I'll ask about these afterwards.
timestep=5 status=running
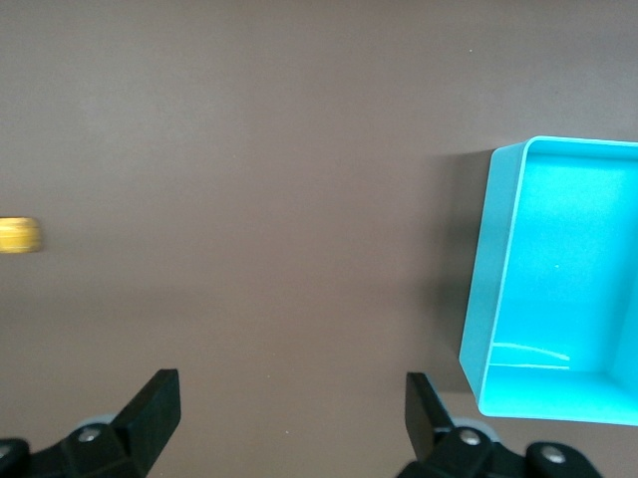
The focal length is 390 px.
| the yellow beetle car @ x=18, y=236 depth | 0.50m. |
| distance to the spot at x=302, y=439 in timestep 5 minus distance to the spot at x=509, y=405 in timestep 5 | 0.12m. |
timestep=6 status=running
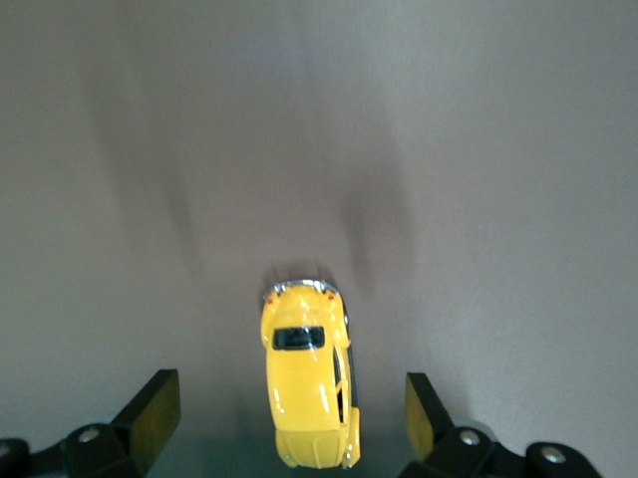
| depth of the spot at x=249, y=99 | 0.20m. |
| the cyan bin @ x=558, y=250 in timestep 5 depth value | 0.51m. |
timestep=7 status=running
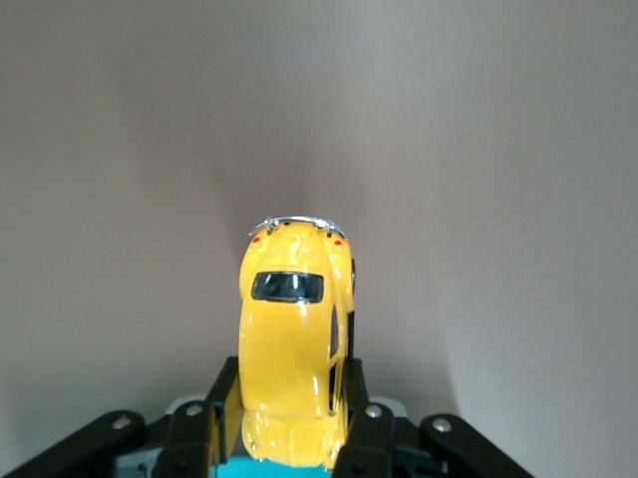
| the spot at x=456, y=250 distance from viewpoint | 0.24m. |
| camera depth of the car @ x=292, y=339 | 0.14m. |
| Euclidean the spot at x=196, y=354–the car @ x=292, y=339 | 0.16m. |
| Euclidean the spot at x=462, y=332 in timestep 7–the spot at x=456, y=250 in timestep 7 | 0.05m. |
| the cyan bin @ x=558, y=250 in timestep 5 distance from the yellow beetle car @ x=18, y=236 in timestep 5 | 0.72m. |
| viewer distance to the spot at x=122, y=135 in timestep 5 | 0.49m. |
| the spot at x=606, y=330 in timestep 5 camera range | 0.54m. |
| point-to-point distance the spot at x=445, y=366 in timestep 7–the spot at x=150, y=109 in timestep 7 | 0.26m. |
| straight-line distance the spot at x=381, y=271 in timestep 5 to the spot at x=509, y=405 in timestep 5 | 0.22m. |
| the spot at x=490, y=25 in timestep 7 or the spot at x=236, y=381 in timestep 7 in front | The spot at x=236, y=381 in timestep 7. |
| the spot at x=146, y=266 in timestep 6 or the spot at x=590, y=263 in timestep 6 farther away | The spot at x=146, y=266 in timestep 6. |
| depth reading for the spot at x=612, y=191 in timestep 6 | 0.19m. |
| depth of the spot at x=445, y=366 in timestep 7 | 0.26m. |
